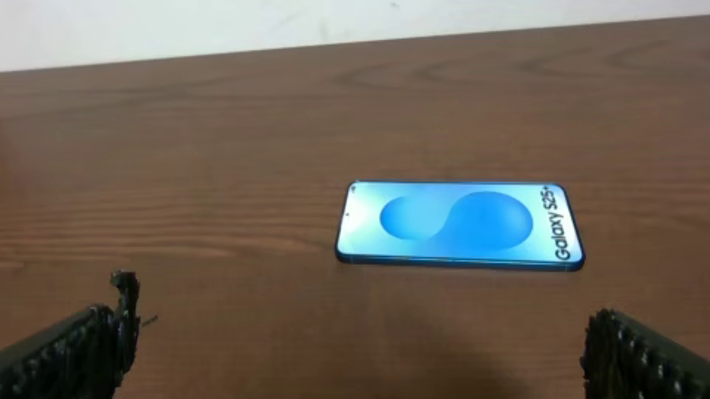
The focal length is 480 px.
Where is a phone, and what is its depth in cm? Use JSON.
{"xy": [440, 223], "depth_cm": 32.9}
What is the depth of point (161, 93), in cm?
54.1
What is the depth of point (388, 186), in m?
0.37
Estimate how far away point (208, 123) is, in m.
0.48
